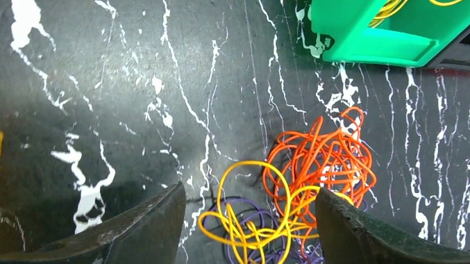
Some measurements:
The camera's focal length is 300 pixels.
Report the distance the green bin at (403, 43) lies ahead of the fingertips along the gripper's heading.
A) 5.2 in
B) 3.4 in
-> A) 5.2 in
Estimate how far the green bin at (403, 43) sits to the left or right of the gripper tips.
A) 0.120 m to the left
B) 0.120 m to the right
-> B) 0.120 m to the right
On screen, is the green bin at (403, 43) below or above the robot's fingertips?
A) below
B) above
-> B) above
